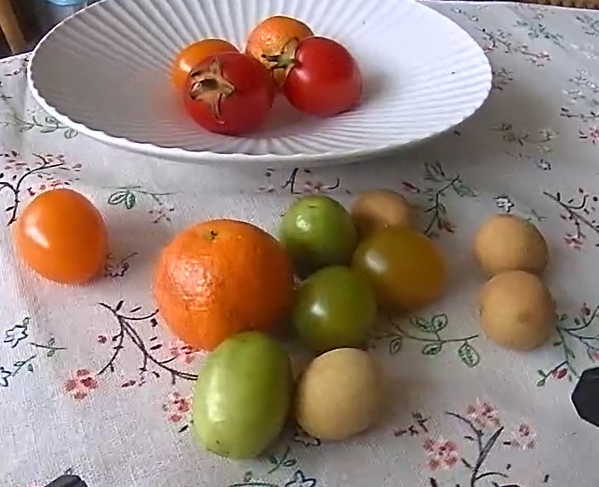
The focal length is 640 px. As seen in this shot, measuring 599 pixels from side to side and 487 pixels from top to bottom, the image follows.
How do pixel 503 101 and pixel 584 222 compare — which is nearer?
pixel 584 222

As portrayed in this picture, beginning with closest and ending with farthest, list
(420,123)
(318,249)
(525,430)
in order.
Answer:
(525,430)
(318,249)
(420,123)

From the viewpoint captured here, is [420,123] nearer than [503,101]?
Yes

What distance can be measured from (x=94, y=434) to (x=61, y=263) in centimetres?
6.2

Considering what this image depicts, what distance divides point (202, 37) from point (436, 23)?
0.400ft

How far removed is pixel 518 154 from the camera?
29.7 centimetres

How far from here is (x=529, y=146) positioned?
0.309m

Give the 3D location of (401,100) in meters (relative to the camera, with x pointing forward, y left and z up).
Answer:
(0.277, -0.045, 0.065)

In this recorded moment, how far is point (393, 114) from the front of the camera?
10.42 inches

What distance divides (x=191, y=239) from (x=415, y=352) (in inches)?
3.08

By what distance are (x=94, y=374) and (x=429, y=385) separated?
103 millimetres

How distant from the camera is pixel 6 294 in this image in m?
0.207

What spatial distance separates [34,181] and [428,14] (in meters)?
0.212

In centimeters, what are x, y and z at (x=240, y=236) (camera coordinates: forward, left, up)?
(18.3, 1.7, 0.2)

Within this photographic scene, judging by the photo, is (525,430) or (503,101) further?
(503,101)

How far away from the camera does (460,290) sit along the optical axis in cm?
21.9

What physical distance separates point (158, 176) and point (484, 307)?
14.0 centimetres

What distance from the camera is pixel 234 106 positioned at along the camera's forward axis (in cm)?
25.5

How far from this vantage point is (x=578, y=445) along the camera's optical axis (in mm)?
172

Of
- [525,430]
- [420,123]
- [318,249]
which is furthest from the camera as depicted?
[420,123]

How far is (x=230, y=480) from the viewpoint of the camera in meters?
0.160

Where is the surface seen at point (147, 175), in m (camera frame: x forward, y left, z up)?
(0.257, 0.062, 0.029)

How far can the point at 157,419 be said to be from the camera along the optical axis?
0.174 metres
